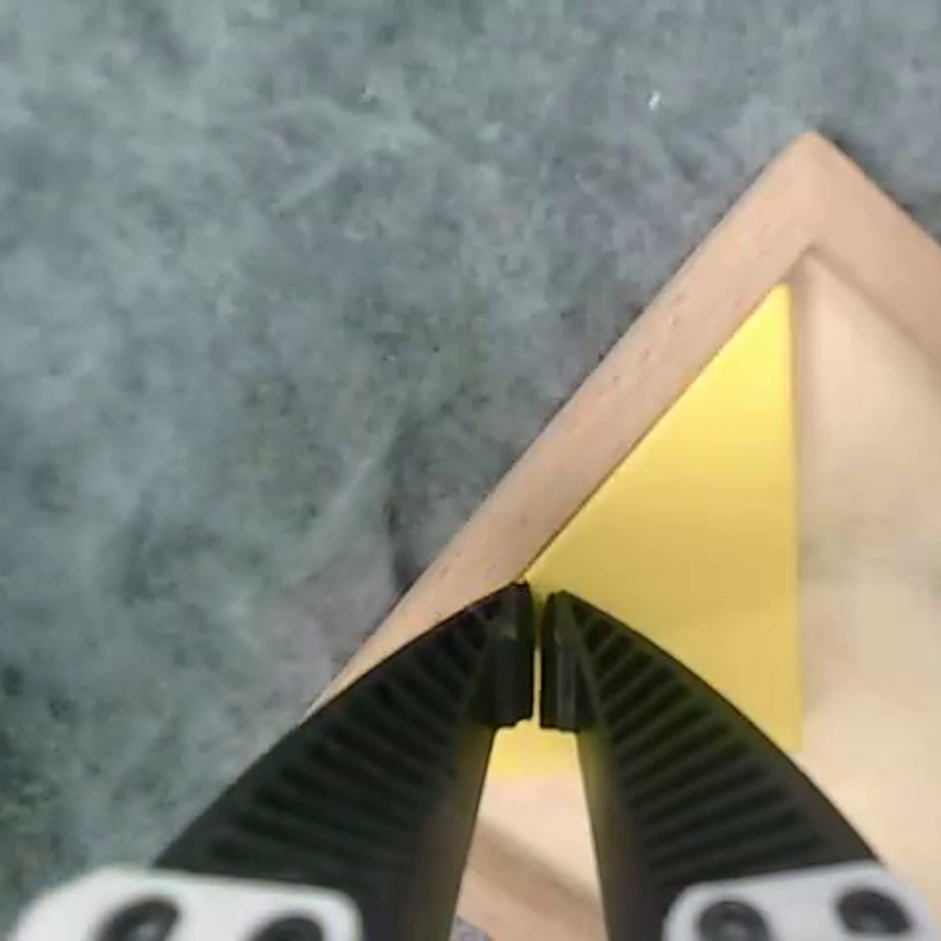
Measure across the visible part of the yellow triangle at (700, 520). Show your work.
Real size ≈ 3.4 cm
Edge pixels: (570, 523), (795, 518)
Size in the image = √((795 − 570)² + (523 − 518)²) = 225 px
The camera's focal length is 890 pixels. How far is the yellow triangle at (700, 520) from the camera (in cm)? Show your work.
Depth = focal length × real size / size in the image = 890 × 3.4 / 225 = 13.4 cm
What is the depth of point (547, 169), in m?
0.122
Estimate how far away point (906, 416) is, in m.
0.133
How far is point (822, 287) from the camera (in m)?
0.127
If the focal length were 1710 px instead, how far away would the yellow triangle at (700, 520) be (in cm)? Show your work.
Depth = focal length × real size / size in the image = 1710 × 3.4 / 225 = 25.8 cm
